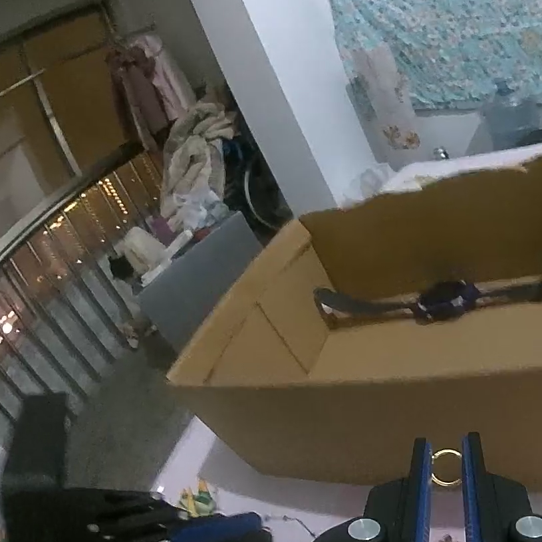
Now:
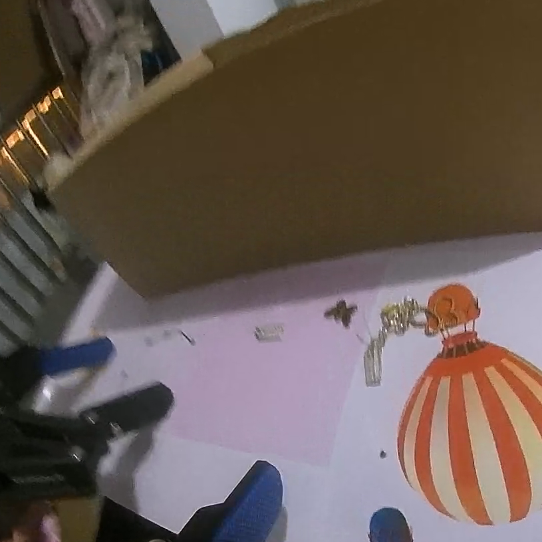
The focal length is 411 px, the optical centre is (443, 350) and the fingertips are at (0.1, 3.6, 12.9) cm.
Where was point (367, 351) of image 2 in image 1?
out of view
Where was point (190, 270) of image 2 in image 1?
[308, 471]
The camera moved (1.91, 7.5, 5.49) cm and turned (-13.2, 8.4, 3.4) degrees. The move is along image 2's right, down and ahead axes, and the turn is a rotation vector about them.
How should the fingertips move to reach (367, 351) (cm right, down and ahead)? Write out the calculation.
Same point in image 1: out of view, so can't triangulate
Depth ≈ 16.1 cm
Right of the camera = (x - centre x) * depth / focal length = (367 - 443) * 16.1 / 411 = -3.0 cm
Down from the camera = (y - centre y) * depth / focal length = (351 - 350) * 16.1 / 411 = 0.0 cm
Offset = (right, down, depth) - fingertips = (-3.0, 0.0, 16.1) - (0.1, 3.6, 12.9) = (-3.1, -3.6, 3.2) cm
Between the fingers? no
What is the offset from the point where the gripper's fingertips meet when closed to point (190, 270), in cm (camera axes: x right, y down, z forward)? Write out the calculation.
Same point in image 1: (308, 471)
Lens distortion: too large to triangulate
Depth ≈ 20.3 cm
Right of the camera ≈ -14.7 cm
Down from the camera ≈ -4.7 cm
Offset = (right, down, depth) - fingertips = (-14.7, -4.7, 20.3) - (0.1, 3.6, 12.9) = (-14.8, -8.3, 7.4) cm
Between the fingers? no
